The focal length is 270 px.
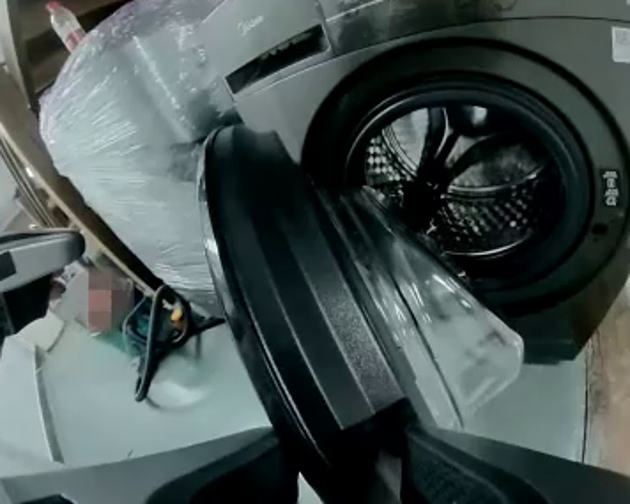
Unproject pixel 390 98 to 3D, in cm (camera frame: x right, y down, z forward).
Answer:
(8.2, -18.3, 29.1)

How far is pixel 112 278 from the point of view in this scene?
3.813ft

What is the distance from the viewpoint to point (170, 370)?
1.15 metres

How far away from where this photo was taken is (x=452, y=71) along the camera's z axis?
0.24m

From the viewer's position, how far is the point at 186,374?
1.10 metres

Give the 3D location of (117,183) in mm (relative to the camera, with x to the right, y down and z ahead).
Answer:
(-572, -212, 708)

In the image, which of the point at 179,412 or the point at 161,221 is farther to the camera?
the point at 179,412

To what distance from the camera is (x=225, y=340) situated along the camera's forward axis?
113.1 cm

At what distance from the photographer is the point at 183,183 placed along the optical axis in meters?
0.67

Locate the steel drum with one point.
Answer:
(476, 184)

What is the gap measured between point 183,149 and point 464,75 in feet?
2.07

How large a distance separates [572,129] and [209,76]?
0.78m

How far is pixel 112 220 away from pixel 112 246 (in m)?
0.53

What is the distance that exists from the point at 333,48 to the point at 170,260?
85.5 centimetres

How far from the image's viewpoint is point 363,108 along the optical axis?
0.32 meters

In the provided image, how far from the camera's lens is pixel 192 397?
100.8 cm

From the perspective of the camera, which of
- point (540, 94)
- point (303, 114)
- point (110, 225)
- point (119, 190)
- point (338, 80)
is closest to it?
point (540, 94)

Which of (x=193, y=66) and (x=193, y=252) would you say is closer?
(x=193, y=66)
